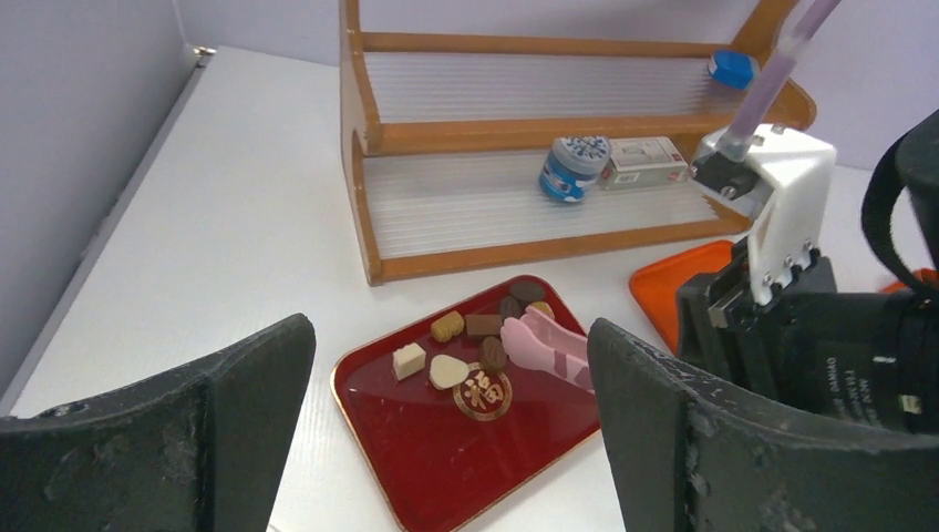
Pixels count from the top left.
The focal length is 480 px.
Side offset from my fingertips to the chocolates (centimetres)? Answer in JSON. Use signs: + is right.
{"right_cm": -1.3}
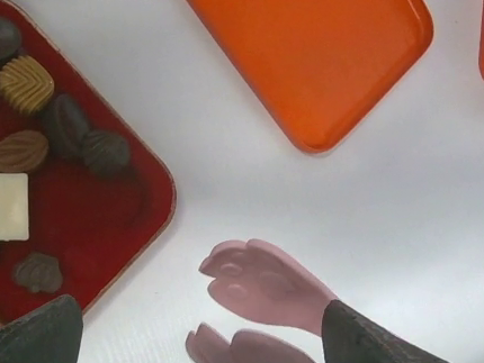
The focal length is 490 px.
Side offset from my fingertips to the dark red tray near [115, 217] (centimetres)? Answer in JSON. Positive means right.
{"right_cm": -5.9}
